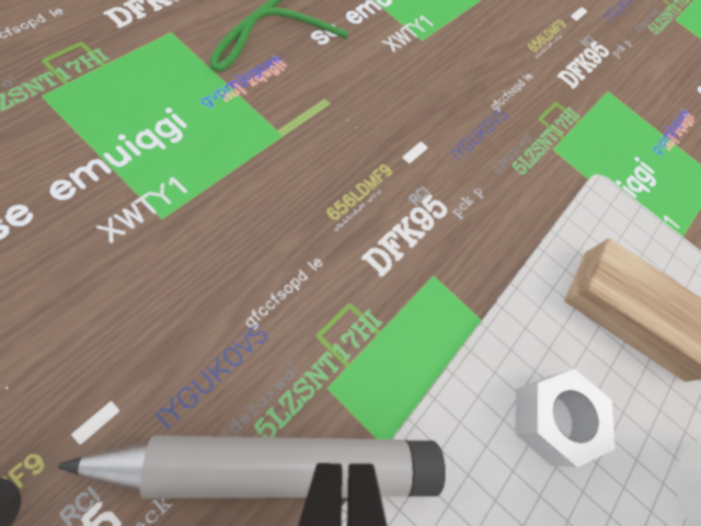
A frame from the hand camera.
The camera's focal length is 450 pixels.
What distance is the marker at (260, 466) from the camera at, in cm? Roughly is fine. I'd estimate 15 cm.
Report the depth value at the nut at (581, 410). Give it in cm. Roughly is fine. It's 19 cm away.
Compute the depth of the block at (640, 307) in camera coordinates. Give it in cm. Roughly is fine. The camera is 20 cm from the block at (640, 307).
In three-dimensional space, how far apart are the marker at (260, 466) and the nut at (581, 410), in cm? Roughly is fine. Around 13 cm, point to point.
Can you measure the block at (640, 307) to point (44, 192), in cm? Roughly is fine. Approximately 26 cm.
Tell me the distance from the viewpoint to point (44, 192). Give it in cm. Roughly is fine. I'd say 19 cm.
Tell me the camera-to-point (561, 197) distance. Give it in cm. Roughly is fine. The camera is 24 cm from point (561, 197).
